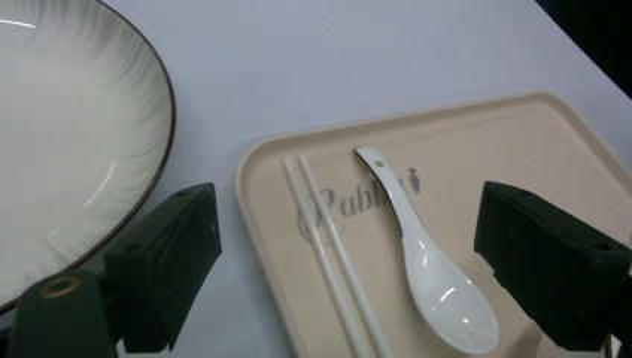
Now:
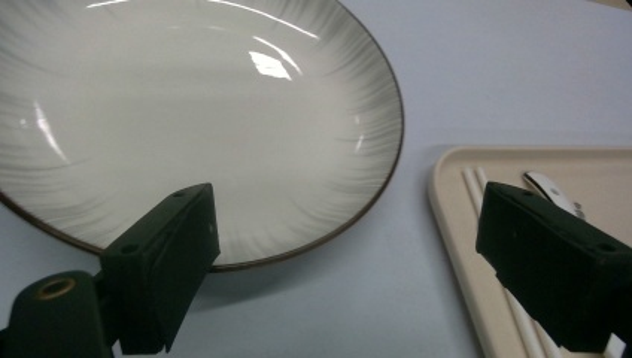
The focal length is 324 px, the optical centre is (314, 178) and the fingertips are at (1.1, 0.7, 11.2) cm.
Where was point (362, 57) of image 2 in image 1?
[139, 61]
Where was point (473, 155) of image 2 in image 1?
[292, 143]
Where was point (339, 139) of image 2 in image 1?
[117, 156]
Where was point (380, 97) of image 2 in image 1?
[158, 104]
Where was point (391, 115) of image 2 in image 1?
[164, 122]
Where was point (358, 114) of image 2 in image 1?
[139, 125]
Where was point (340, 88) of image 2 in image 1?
[121, 100]
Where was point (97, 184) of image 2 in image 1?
out of view
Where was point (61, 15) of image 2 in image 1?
out of view
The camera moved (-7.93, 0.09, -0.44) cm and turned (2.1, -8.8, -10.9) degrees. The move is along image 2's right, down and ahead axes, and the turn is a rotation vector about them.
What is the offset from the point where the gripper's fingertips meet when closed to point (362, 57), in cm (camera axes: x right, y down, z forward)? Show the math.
Same point in image 1: (139, 61)
Lens distortion: small
Corrected for the turn = (139, 61) rotated by (-2.1, 8.8, 10.9) degrees = (222, 57)
Shift in x = 222 − 362 = -140 px
Pixels from centre = 222 − 314 = -92 px
Depth = (focal length × move right − pixels from centre × move ahead) ÷ shift = (324 × (-7.93) − (-92) × (-0.44)) ÷ (-140) = (-2569.32 − 40.48) ÷ (-140) = -2609.8 ÷ (-140) = 18.6 cm
Right of the camera = (x − centre x) × depth ÷ focal length = (362 − 314) × 18.6 ÷ 324 = 2.8 cm
Down from the camera = (y − centre y) × depth ÷ focal length = (57 − 178) × 18.6 ÷ 324 = -6.9 cm
Offset = (right, down, depth) − fingertips = (2.8, -6.9, 18.6) − (1.1, 0.7, 11.2) = (1.7, -7.6, 7.4) cm
Would the fingertips close on that exact spot? no
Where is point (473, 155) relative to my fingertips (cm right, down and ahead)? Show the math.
Same point in image 1: (292, 143)
Lens distortion: small
Corrected for the turn = (292, 143) rotated by (-2.1, 8.8, 10.9) degrees = (347, 156)
Shift in x = 347 − 473 = -126 px
Pixels from centre = 347 − 314 = 33 px
Depth = (focal length × move right − pixels from centre × move ahead) ÷ shift = (324 × (-7.93) − 33 × (-0.44)) ÷ (-126) = (-2569.32 − (-14.52)) ÷ (-126) = -2554.8 ÷ (-126) = 20.3 cm
Right of the camera = (x − centre x) × depth ÷ focal length = (473 − 314) × 20.3 ÷ 324 = 10.0 cm
Down from the camera = (y − centre y) × depth ÷ focal length = (155 − 178) × 20.3 ÷ 324 = -1.4 cm
Offset = (right, down, depth) − fingertips = (10.0, -1.4, 20.3) − (1.1, 0.7, 11.2) = (8.9, -2.1, 9.1) cm
Would the fingertips close on that exact spot? no
